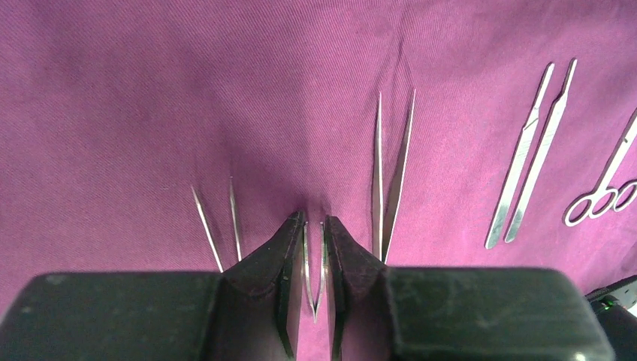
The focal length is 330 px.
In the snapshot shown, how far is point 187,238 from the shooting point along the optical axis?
0.134m

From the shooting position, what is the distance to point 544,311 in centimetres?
3.2

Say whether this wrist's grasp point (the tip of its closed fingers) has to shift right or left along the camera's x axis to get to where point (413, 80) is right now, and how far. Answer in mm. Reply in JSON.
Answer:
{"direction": "right", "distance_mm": 42}

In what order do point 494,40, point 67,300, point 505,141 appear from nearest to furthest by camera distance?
point 67,300
point 494,40
point 505,141

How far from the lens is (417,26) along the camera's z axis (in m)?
0.124

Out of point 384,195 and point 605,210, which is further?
point 605,210

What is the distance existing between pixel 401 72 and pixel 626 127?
0.620 ft

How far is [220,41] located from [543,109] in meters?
0.170

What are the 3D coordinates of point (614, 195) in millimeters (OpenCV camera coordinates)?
(233, 10, 252)

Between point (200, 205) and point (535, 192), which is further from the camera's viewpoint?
point (535, 192)

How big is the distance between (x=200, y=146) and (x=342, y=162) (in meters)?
0.060

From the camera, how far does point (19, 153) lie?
0.098 meters

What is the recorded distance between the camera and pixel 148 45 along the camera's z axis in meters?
0.096

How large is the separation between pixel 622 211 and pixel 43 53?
1.281 ft

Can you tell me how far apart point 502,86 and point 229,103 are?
128 mm

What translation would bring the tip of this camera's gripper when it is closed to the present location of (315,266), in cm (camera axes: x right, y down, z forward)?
(0.1, 2.6, 2.1)

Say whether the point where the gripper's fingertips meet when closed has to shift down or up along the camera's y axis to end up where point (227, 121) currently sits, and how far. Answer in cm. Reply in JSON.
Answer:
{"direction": "up", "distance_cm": 4.0}

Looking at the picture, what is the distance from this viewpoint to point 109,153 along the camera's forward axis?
108 millimetres

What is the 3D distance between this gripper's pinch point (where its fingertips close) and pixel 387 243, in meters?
0.051

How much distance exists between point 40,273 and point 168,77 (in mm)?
90

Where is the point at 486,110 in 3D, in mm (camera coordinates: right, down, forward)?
(83, -36, 159)

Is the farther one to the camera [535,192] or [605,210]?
[605,210]

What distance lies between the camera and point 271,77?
0.114 metres

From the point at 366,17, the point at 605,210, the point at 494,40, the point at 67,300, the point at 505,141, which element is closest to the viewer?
the point at 67,300

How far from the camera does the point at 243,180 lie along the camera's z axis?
130 millimetres

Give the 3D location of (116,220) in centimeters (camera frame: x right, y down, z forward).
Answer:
(-7.5, 1.4, 12.0)

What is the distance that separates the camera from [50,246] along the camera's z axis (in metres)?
0.116
